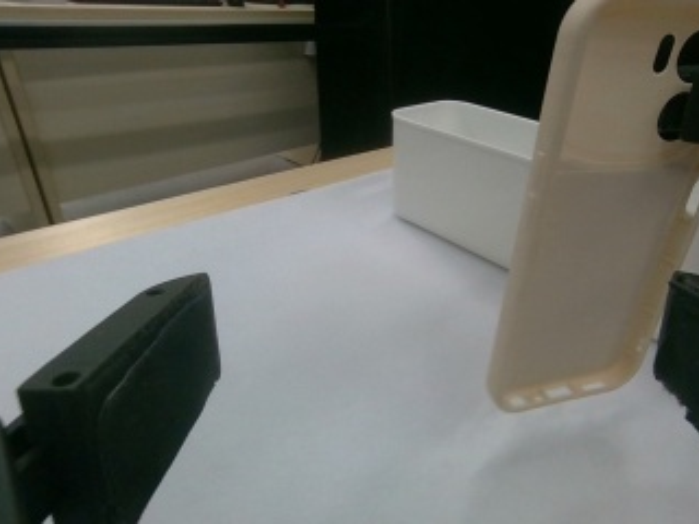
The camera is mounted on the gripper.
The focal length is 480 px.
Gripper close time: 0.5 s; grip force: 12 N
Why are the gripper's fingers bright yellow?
They aren't yellow; they're a dark, nearly black colour.
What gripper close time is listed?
The listed gripper close time is 0.5 s.
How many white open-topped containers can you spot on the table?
There is one white open-topped container.
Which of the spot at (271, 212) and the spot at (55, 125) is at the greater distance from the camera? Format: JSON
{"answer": "spot at (55, 125)"}
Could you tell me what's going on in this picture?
A beige phone case is upright above a table covered in a plain white surface, with a white open-topped container behind it. Dark gripper fingers come in from the left and right edges. The background has a pale panelled area on the left and a very dark area beside it.
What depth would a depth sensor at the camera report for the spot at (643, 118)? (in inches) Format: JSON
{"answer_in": 6.3}
